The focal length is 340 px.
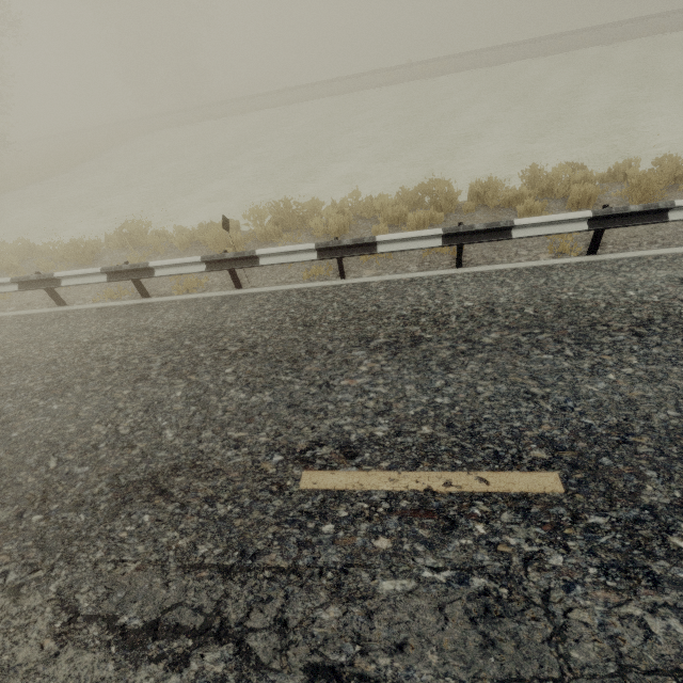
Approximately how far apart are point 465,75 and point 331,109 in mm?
10829

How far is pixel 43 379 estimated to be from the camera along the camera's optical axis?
5.10 metres

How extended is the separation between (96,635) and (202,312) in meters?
4.33

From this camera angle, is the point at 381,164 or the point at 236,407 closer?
the point at 236,407

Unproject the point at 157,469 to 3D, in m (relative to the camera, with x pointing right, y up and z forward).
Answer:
(-1.92, -1.33, 3.56)

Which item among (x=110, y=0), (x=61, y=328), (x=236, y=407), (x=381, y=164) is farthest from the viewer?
(x=110, y=0)

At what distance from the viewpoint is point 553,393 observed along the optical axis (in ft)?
11.4

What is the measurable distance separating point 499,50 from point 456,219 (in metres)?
29.9

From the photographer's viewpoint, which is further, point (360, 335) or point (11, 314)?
point (11, 314)

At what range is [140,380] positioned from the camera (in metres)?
4.70

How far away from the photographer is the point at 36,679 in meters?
2.44

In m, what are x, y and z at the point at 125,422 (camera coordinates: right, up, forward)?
(-2.63, -0.98, 4.15)

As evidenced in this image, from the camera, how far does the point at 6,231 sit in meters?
14.7

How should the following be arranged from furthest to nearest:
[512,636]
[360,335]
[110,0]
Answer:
[110,0] → [360,335] → [512,636]

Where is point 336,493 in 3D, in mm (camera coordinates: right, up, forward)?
(-43, -1361, 3057)

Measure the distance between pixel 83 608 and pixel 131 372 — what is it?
288 centimetres

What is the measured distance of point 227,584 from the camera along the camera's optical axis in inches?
105

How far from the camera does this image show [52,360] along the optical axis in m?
5.47

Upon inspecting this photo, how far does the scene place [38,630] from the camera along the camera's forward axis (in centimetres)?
266

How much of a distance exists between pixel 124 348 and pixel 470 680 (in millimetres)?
5710

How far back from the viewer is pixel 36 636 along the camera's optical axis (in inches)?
104
